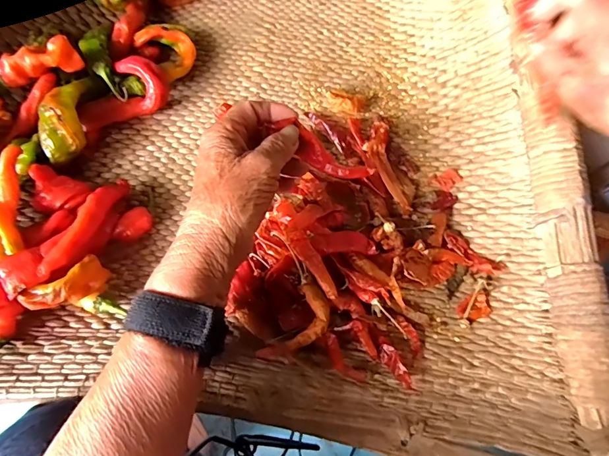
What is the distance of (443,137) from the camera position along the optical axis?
0.426m

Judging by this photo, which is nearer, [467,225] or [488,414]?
[488,414]

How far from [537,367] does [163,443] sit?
28.6 centimetres

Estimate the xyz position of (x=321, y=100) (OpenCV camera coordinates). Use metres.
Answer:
(0.019, -0.145, 0.444)

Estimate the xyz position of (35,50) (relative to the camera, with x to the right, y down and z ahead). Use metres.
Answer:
(-0.248, -0.164, 0.359)

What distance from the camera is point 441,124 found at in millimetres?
433

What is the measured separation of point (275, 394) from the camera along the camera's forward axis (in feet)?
0.997

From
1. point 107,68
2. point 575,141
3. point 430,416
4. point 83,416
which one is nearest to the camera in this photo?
point 83,416

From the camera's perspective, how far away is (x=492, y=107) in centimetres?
40.4

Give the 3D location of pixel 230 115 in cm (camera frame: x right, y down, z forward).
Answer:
(-5.2, -7.9, 27.3)

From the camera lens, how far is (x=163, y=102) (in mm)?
412

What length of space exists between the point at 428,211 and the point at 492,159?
8.2 cm

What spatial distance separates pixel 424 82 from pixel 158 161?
1.032 feet

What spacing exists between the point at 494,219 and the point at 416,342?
14.1cm

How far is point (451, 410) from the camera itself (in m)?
0.310

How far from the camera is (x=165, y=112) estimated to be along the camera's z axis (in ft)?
1.396

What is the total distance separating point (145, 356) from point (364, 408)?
180mm

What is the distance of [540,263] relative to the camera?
0.338 metres

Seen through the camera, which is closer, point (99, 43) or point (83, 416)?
point (83, 416)

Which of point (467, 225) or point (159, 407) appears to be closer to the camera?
point (159, 407)

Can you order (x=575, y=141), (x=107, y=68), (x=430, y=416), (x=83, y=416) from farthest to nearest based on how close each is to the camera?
(x=107, y=68) → (x=575, y=141) → (x=430, y=416) → (x=83, y=416)

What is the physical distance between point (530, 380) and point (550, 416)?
0.027 m

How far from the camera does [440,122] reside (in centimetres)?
43.5
